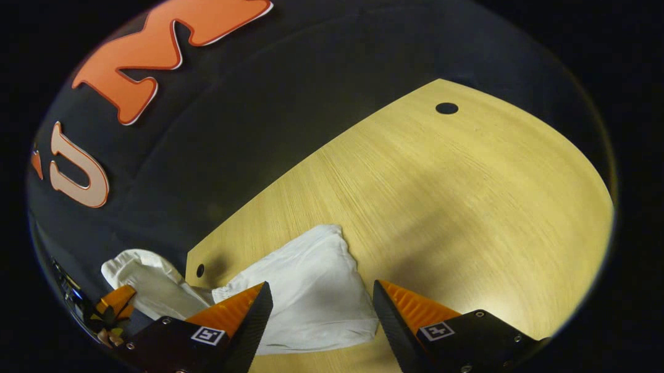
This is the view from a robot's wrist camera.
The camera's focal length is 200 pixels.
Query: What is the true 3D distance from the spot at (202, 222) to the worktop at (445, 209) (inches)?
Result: 26.1 inches.
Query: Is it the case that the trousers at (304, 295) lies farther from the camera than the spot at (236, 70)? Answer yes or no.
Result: No.
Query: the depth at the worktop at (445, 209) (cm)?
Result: 25.6 centimeters.
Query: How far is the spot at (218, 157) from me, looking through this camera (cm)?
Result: 41.9 centimeters.
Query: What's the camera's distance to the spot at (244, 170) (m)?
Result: 0.485 meters.
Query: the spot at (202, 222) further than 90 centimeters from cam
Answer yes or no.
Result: No.
